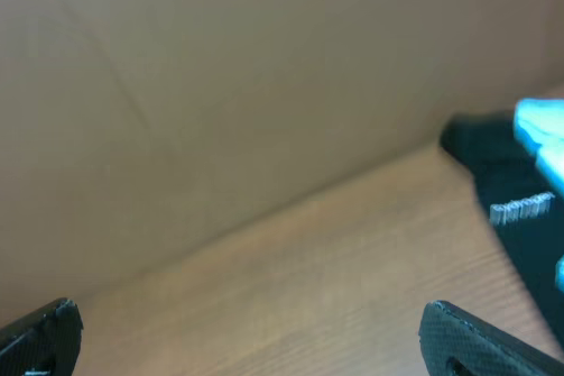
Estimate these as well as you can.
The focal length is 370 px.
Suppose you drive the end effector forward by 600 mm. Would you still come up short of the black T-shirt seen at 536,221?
nope
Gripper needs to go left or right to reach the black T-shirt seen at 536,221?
right
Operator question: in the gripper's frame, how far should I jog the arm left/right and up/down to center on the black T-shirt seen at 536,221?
right by 310 mm, down by 127 mm
